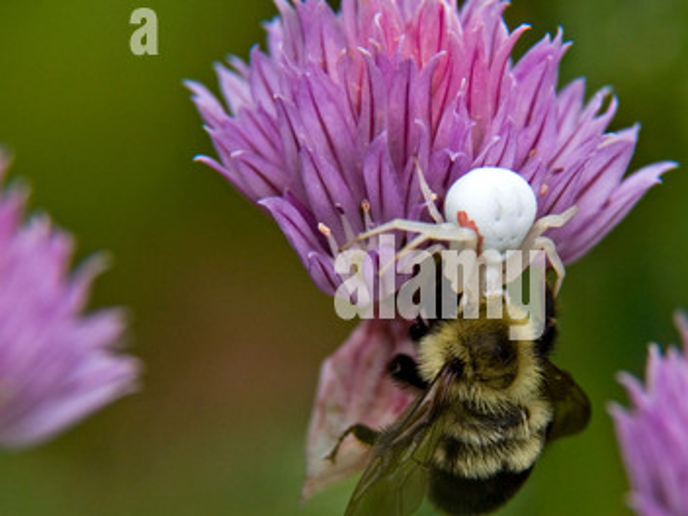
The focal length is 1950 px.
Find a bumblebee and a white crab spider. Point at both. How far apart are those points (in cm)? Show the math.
Bumblebee: at (466, 421), depth ≈ 10.9 cm
White crab spider: at (485, 225), depth ≈ 10.3 cm
Difference across the image ≈ 1.1 cm
Depth difference = 10.9 − 10.3 = 0.6 cm
Total distance = √(difference across the image² + depth difference²) = √(1.1² + 0.6²) = 1.3 cm
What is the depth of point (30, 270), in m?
0.130
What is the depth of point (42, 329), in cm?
13.0
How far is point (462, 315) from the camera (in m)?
0.109
